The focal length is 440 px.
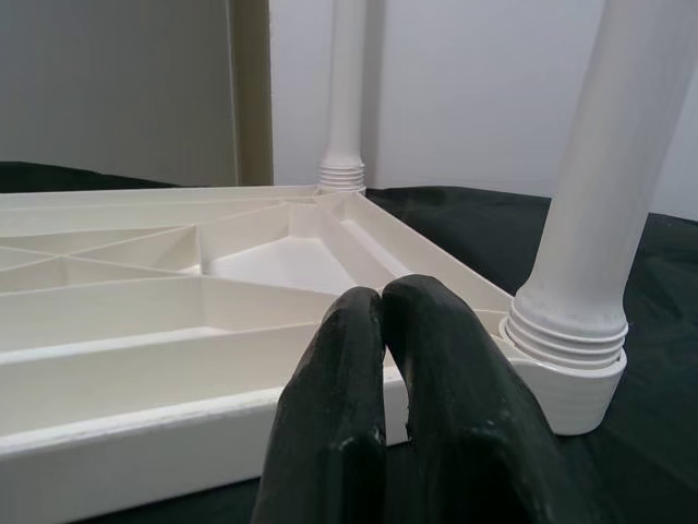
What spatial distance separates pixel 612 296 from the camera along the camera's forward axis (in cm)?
17.2

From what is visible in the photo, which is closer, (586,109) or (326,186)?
(586,109)

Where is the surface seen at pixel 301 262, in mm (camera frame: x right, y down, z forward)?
(-36, 5, 356)

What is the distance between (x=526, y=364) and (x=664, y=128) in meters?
0.100

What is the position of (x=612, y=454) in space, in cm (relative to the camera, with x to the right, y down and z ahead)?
(11.2, 8.3, 18.0)

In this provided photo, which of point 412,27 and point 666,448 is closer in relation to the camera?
point 666,448

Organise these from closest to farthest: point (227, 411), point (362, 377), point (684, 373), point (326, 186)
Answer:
1. point (362, 377)
2. point (227, 411)
3. point (684, 373)
4. point (326, 186)

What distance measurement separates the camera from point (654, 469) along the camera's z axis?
0.574ft

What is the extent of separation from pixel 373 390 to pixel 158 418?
0.336 ft

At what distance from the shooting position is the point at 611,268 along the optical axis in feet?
0.553

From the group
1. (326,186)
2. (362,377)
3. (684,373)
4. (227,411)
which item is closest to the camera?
(362,377)

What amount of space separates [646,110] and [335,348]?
14.8 cm

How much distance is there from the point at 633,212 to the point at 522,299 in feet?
0.177

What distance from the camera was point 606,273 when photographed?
16.9cm

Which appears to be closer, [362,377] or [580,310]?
[362,377]

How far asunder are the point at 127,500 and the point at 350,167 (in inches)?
14.86

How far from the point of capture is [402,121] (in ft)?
1.679

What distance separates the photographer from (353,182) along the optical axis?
1.548ft

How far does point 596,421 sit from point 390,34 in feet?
1.474

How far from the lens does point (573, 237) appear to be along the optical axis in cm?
17.0

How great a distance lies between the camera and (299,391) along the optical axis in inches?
2.57

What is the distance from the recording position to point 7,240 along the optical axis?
0.875ft

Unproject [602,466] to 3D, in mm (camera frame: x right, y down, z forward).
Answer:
(104, 85, 175)
